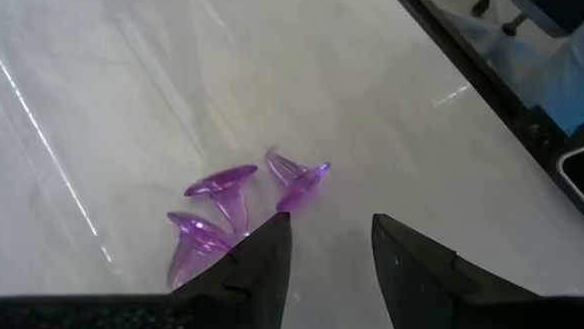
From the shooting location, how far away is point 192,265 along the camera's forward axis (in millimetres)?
101

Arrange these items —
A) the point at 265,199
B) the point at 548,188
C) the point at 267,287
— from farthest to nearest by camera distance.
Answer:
the point at 548,188, the point at 265,199, the point at 267,287

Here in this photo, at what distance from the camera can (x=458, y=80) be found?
0.462ft

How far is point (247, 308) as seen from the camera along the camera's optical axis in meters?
0.05

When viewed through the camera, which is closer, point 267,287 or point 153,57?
point 267,287

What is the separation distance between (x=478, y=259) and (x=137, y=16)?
0.16 m

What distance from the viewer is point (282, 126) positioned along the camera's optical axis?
0.395ft

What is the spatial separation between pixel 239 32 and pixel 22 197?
92 millimetres

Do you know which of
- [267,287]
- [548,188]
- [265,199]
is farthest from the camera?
[548,188]

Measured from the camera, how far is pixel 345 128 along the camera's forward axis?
0.12 meters

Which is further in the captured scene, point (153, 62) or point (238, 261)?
point (153, 62)

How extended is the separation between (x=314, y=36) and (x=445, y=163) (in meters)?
0.07

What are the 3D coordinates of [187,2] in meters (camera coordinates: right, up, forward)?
(-0.041, 0.064, 0.131)

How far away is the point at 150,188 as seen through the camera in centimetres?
10.6

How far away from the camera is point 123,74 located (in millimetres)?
117

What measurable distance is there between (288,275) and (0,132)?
3.98 inches

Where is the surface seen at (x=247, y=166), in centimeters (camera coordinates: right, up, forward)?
(-1.5, -0.1, 11.3)

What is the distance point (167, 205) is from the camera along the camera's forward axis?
0.345 feet

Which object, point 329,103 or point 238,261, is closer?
point 238,261

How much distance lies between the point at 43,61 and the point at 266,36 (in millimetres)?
79

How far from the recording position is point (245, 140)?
0.382 ft

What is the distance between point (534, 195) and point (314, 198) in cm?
9.3

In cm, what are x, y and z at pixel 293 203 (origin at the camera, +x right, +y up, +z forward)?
(0.0, -1.3, 11.2)
